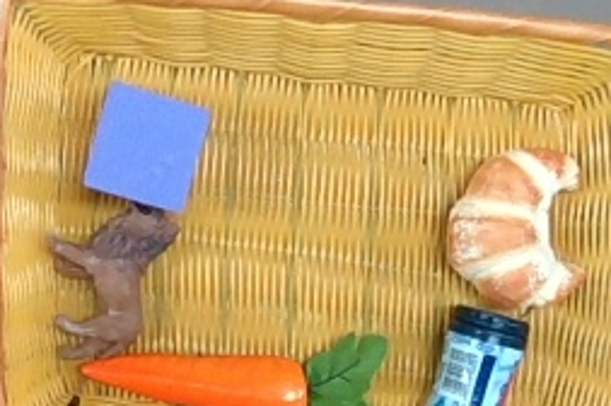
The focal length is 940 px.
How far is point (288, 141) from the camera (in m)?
0.591
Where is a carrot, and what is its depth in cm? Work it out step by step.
Pixel: (264, 387)
Edge pixels: (87, 378), (367, 387)
Span in pixels = √((367 − 87)² + (387 − 378)²) = 280 px
True span ≈ 17.8 cm
Distance = focal length × true span ÷ span in pixels = 940 × 17.8 ÷ 280 = 59.8 cm
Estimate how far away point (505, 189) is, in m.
0.558
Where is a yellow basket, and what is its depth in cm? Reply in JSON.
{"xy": [356, 109], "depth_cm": 58.8}
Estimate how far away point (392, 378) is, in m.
0.612
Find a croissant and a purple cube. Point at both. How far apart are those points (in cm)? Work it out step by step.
Croissant: at (496, 235), depth ≈ 55.6 cm
Purple cube: at (148, 143), depth ≈ 53.1 cm
Gap across the image ≈ 21.1 cm
Depth gap = 55.6 − 53.1 = 2.5 cm
Distance = √(gap across the image² + depth gap²) = √(21.1² + 2.5²) = 21.2 cm
